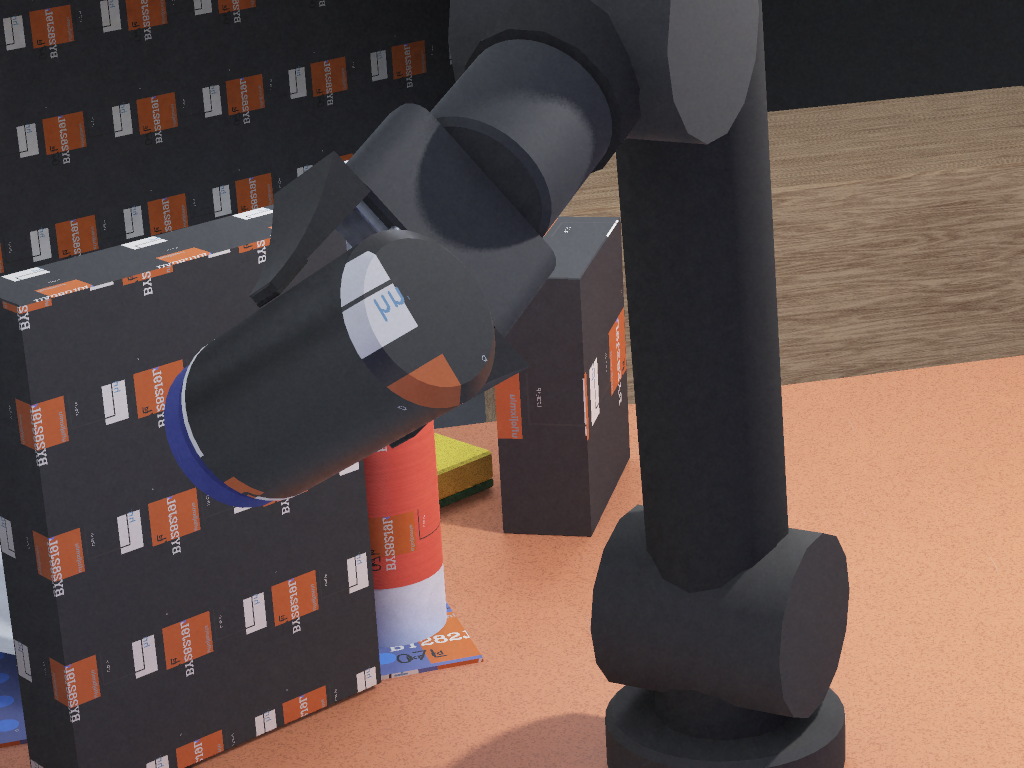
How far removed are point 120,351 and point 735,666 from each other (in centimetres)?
36.6

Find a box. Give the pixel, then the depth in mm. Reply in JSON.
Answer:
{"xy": [567, 388], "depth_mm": 1608}

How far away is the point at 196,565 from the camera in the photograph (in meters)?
1.33

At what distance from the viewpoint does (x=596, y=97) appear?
1.02m

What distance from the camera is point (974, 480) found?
170.1 centimetres

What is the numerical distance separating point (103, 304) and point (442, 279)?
1.365 ft

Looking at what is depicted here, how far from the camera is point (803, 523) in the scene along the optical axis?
64.74 inches

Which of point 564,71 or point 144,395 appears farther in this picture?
point 144,395

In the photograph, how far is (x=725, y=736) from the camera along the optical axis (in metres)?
1.28

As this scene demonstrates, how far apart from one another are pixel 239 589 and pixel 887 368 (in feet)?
6.06

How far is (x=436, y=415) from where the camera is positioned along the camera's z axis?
873 millimetres

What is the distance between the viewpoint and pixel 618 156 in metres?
1.19

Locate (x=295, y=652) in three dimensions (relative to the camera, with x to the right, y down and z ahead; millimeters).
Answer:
(-127, 157, 1390)

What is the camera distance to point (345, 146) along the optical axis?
5.23 m

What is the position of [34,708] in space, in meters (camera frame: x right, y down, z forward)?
(-0.267, 0.181, 1.325)

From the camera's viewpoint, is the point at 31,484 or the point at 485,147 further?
the point at 31,484

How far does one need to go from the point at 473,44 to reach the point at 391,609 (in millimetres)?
506

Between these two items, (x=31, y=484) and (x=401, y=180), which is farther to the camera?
(x=31, y=484)
